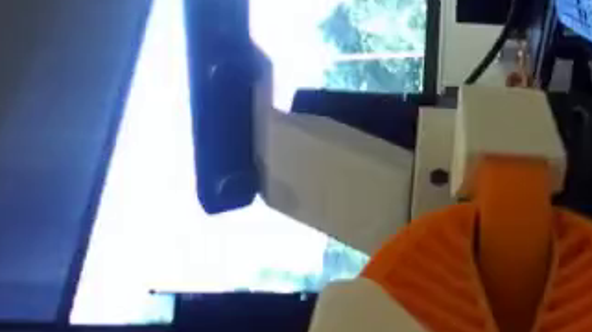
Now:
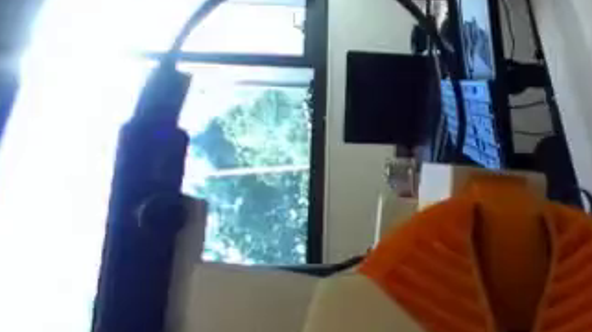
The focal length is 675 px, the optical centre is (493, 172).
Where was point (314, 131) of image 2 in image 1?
[429, 13]
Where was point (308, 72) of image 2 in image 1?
out of view
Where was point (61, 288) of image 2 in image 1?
hidden
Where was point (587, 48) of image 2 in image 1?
out of view
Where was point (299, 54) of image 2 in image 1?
out of view
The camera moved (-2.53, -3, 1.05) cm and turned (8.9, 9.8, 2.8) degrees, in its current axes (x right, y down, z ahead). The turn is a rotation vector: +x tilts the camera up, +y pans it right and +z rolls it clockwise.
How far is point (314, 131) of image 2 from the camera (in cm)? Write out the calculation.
Same point in image 1: (429, 13)
Lens distortion: small
Without the rotation = (429, 13) rotated by (-8.9, -9.8, -2.8) degrees = (307, 124)
Shift in x = 307 - 314 = -7 px, too small to triangulate
Depth by eye ≈ 223.2 cm
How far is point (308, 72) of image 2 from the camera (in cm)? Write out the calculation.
Same point in image 1: out of view, so can't triangulate
Depth by eye ≈ 227.7 cm
